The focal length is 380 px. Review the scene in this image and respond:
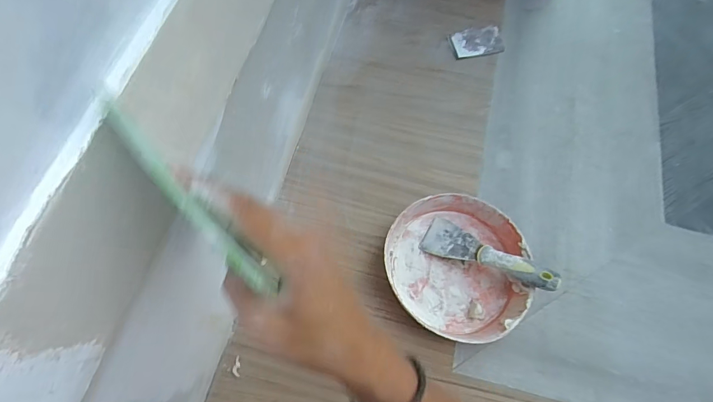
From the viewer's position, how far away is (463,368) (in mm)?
519

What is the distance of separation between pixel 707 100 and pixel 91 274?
3.118ft

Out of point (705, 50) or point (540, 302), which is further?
point (705, 50)

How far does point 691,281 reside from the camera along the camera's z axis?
22.77 inches

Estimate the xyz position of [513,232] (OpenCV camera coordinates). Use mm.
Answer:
(233, 46, 555)

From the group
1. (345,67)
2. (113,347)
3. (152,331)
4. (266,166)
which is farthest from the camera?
(345,67)

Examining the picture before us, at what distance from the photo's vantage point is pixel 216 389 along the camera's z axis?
1.633 feet

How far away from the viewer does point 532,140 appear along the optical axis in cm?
66.9

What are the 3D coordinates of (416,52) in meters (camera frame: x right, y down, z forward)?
(0.116, -0.287, 0.727)

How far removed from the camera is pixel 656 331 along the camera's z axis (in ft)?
1.82

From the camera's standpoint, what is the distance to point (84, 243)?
0.21 meters

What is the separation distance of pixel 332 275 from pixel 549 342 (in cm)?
45.0

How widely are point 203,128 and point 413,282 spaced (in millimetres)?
373

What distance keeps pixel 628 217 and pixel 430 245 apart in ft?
1.08

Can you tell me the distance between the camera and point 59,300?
20.0 centimetres

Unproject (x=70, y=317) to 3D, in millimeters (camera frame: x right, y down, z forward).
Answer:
(-161, 65, 211)

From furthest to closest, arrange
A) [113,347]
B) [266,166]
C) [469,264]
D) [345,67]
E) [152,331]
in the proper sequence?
1. [345,67]
2. [469,264]
3. [266,166]
4. [152,331]
5. [113,347]

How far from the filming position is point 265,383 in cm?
50.6

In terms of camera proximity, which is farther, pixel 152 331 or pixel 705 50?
pixel 705 50

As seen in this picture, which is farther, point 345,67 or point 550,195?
point 345,67

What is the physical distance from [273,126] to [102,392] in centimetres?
33.7

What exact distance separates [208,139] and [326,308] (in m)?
0.20

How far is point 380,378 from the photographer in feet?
0.79
